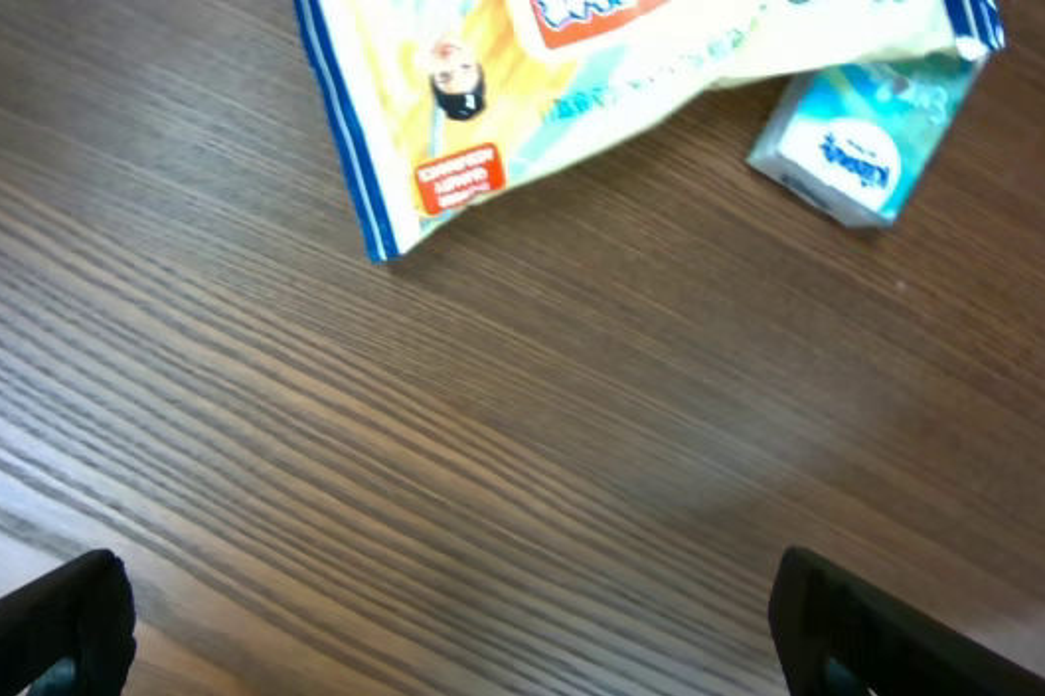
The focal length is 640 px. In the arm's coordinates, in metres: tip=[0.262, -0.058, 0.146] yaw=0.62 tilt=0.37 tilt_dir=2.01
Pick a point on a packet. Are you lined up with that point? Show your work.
Packet: pixel (482, 89)
Spot straight below the gripper: (420, 407)
Error right in the picture ≈ 0.018 m
Error up in the picture ≈ 0.108 m
Picture right, in the arm's axes = (cos(yaw), sin(yaw)) = (cos(0.62), sin(0.62)) = (0.814, 0.581)
Picture up, in the arm's axes = (-sin(yaw), cos(yaw)) = (-0.581, 0.814)
Move = error right × picture right + error up × picture up = 0.018 × (0.814, 0.581) + 0.108 × (-0.581, 0.814) = (-0.048, 0.098) m
New position = tip + move = (0.262, -0.058) + (-0.048, 0.098) = (0.214, 0.040) m
Distance to move = √((-0.048)² + 0.098²) = 0.109 m
Lined up (within 0.02 m)? 0.109 ≥ 0.02, so no
